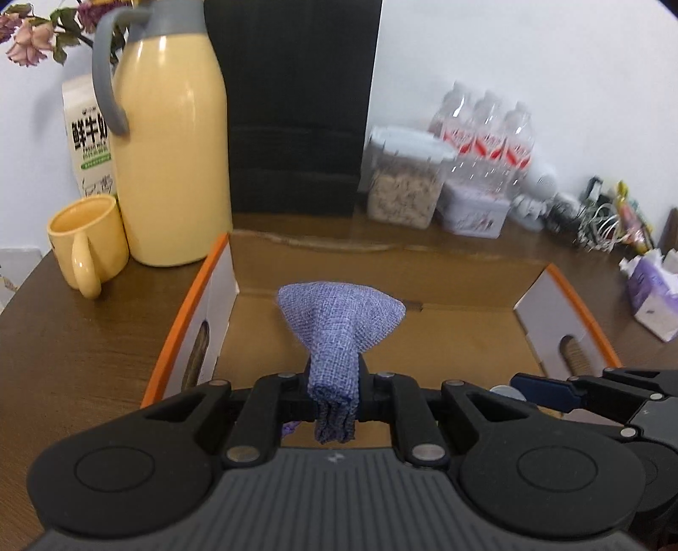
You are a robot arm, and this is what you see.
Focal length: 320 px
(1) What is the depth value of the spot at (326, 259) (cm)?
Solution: Close to 28 centimetres.
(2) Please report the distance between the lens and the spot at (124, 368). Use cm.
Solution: Maybe 22 centimetres.
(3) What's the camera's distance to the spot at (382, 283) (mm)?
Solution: I'd estimate 295 millimetres.
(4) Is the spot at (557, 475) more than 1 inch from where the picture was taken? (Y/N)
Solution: Y
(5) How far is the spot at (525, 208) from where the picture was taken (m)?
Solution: 0.53 metres from the camera.
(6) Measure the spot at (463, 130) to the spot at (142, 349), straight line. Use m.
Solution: It comes to 0.53 metres.
